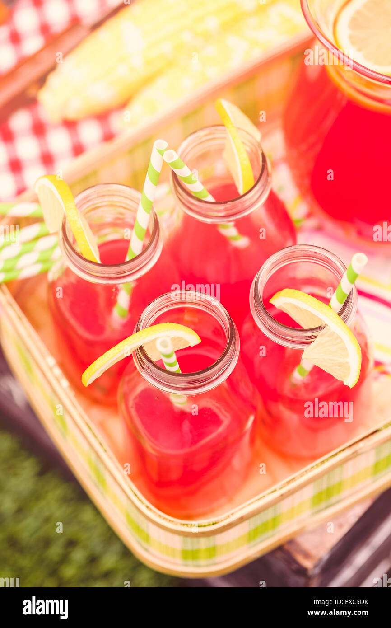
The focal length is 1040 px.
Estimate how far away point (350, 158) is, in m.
0.592
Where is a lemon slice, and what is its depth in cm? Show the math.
Location: (148, 344)
Edge pixels: (81, 375), (189, 328)
Size in the image = √((189 − 81)² + (375 − 328)²) = 118 px
Real size ≈ 5.9 cm
Distance from the camera = focal length × real size ÷ size in the image = 1040 × 5.9 ÷ 118 = 52.0 cm
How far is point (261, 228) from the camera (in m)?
0.582
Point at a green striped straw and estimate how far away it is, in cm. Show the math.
Location: (141, 222)
Edge pixels: (118, 318), (161, 139)
Size in the image = √((161 − 118)² + (318 − 139)²) = 184 px
Real size ≈ 9.6 cm
Distance from the camera = focal length × real size ÷ size in the image = 1040 × 9.6 ÷ 184 = 54.3 cm
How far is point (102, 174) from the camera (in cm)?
66.6
